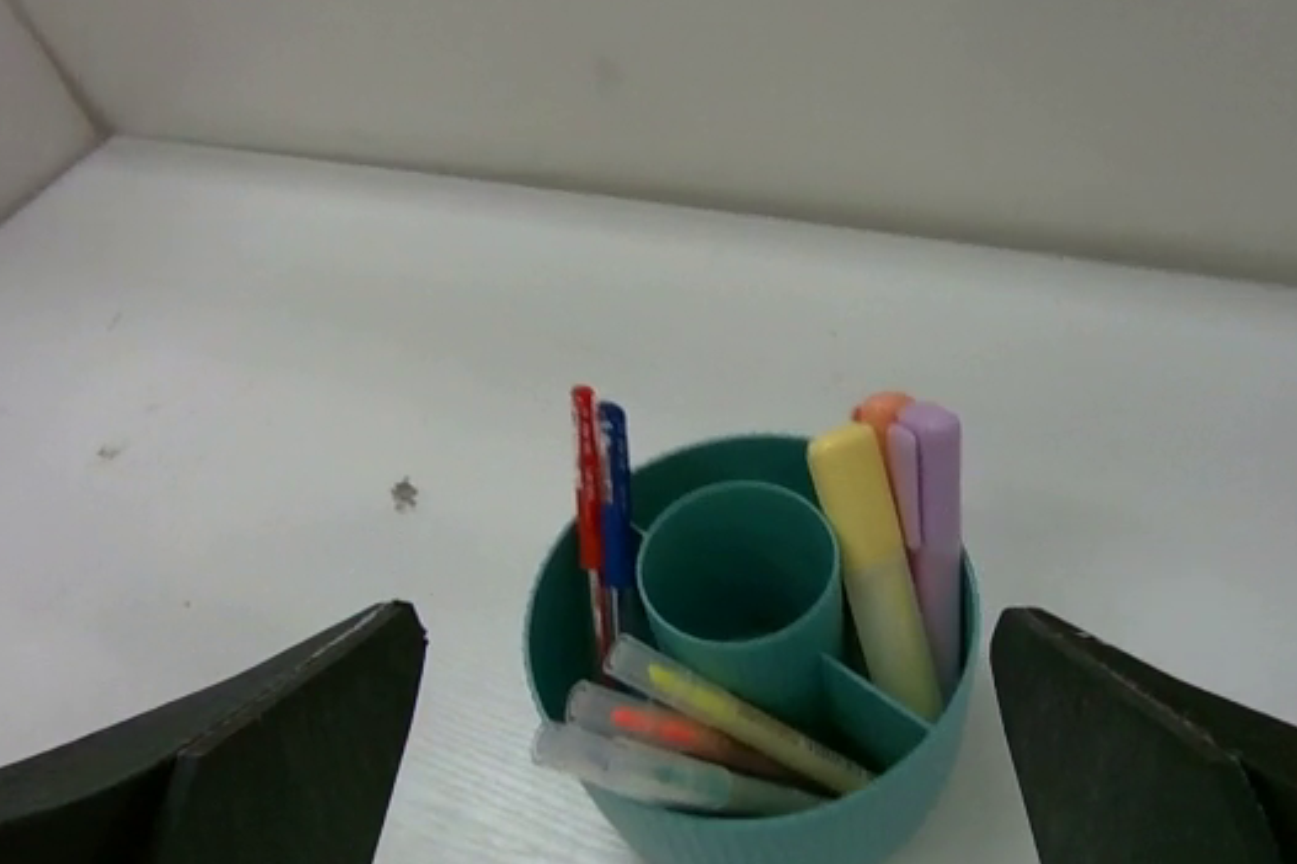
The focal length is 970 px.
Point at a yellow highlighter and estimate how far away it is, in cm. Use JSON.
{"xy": [842, 459], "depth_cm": 29.4}
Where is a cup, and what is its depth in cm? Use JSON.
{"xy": [739, 562], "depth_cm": 33.4}
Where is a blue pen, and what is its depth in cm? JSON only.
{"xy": [614, 422], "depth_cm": 33.3}
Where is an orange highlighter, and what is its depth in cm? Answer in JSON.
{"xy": [614, 715], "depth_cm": 28.3}
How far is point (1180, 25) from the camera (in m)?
0.428
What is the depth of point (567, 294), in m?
0.588
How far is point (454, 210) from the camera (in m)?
0.665
